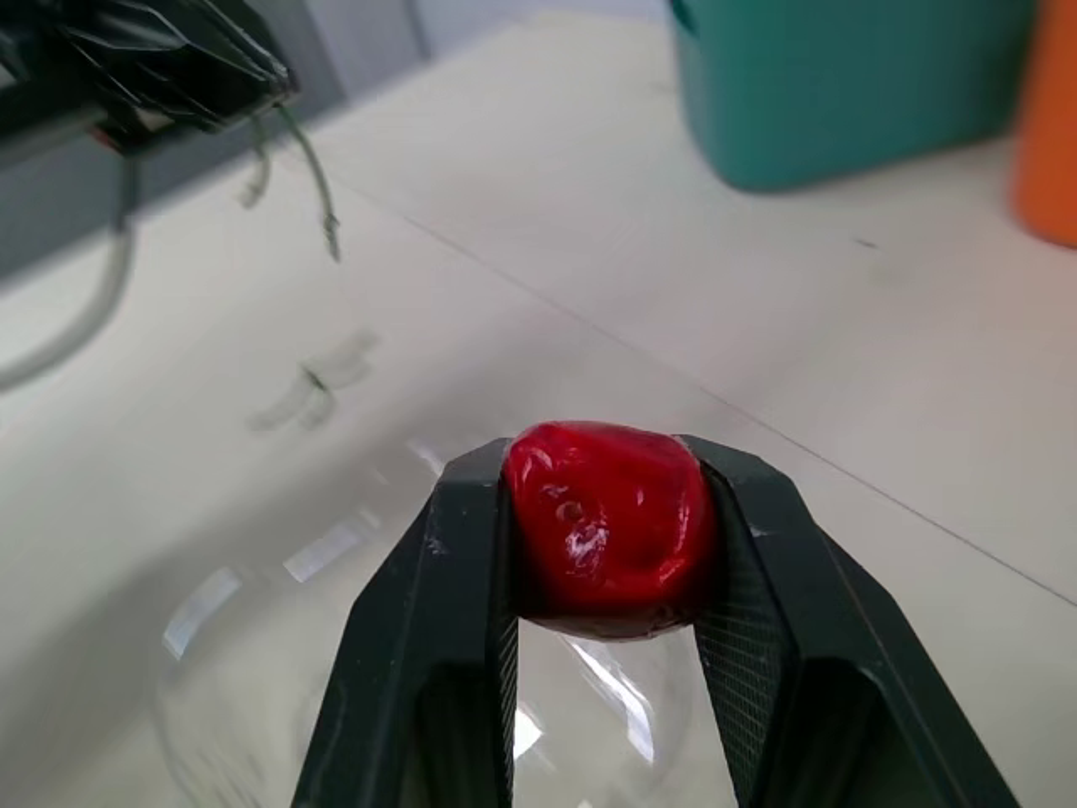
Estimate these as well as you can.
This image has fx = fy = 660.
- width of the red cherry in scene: 2.2 centimeters.
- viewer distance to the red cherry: 7.3 centimeters.
